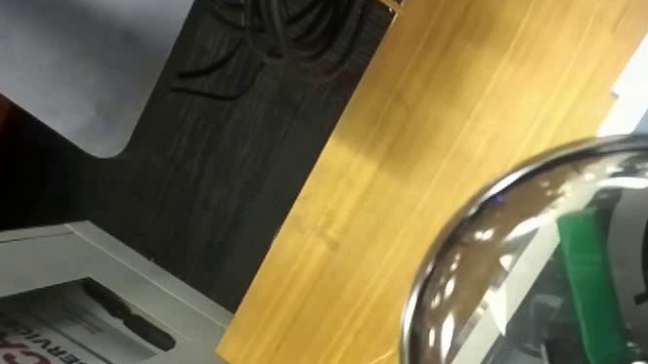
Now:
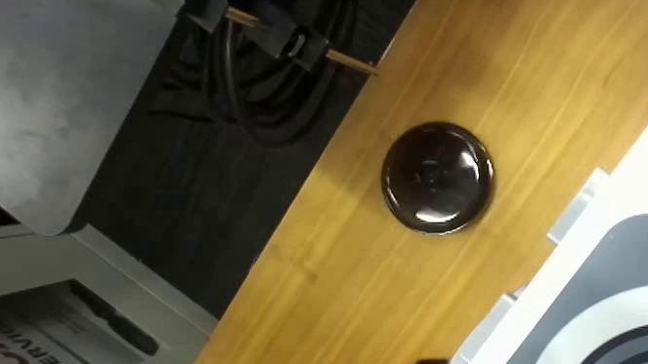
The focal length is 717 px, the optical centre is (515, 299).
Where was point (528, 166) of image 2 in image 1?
[543, 117]
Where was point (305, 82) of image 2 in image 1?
[335, 19]
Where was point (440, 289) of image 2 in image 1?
hidden
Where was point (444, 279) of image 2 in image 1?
hidden
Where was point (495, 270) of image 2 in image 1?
hidden
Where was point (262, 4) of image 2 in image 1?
out of view
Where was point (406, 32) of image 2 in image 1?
out of view
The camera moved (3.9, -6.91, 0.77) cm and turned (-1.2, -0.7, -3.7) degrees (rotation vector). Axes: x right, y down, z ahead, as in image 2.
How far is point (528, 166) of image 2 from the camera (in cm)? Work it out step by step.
In image 1: (543, 117)
Lens distortion: small
Without the rotation = (543, 117) rotated by (1.2, 0.7, 3.7) degrees = (564, 103)
Parallax in y = 103 − 166 = -63 px
Pixels from centre = 103 − 299 = -196 px
Depth = (focal length × move down − pixels from centre × move ahead) ÷ parallax = (717 × (-6.91) − (-196) × 0.77) ÷ (-63) = (-4954.47 − (-150.92)) ÷ (-63) = -4803.55 ÷ (-63) = 76.2 cm
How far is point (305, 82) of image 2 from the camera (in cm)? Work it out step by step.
In image 1: (335, 19)
Lens distortion: small
Without the rotation = (335, 19) rotated by (1.2, 0.7, 3.7) degrees = (362, -8)
Parallax in y = -8 − 82 = -90 px
Pixels from centre = -8 − 299 = -307 px
Depth = (focal length × move down − pixels from centre × move ahead) ÷ parallax = (717 × (-6.91) − (-307) × 0.77) ÷ (-90) = (-4954.47 − (-236.39)) ÷ (-90) = -4718.08 ÷ (-90) = 52.4 cm
